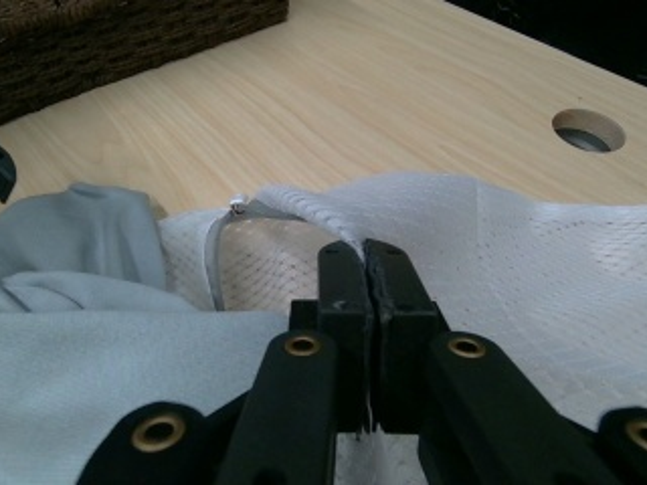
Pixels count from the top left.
Which has the larger distance to the camera, pixel (267, 128) or pixel (506, 55)?

Pixel (506, 55) is farther.

Distance of pixel (506, 55) relative to pixel (613, 85)?

I'd say 86 mm.

Where along the depth axis is pixel (162, 209), counting from the camera?

It's roughly 269 mm from the lens.

I need to know which of pixel (472, 93) and pixel (57, 180) is farther from the camera.

Farther: pixel (472, 93)

